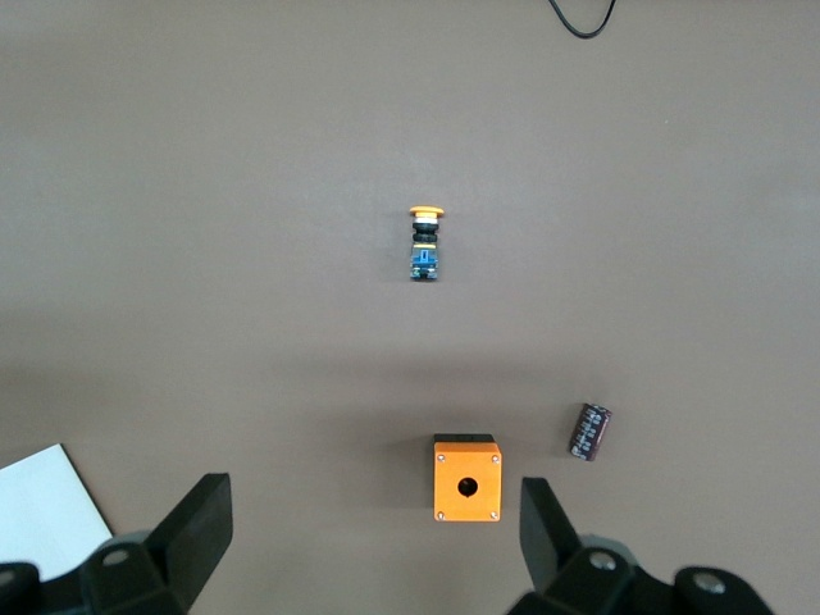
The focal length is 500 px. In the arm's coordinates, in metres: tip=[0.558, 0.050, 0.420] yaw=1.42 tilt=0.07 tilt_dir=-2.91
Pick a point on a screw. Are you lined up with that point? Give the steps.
Screw: pixel (707, 582)
Going straight down, the gripper lands at: (410, 341)
Offset right in the picture ≈ 0.069 m
Offset up in the picture ≈ 0.010 m, ignoring height (the point only appears below the landing spot because of the viewpoint)
Picture right, in the arm's axes = (cos(yaw), sin(yaw)) = (cos(1.42), sin(1.42)) = (0.150, 0.989)
Picture up, in the arm's axes = (-sin(yaw), cos(yaw)) = (-0.989, 0.150)
Move = offset right · picture right + offset up · picture up = 0.069 · (0.150, 0.989) + 0.010 · (-0.989, 0.150) = (0.000, 0.070) m
Goal = tip + move = (0.558, 0.050) + (0.000, 0.070) = (0.558, 0.120) m
Distance to move = √(0.000² + 0.070²) = 0.070 m
Lined up (within 0.02 m)? 0.070 ≥ 0.02, so no
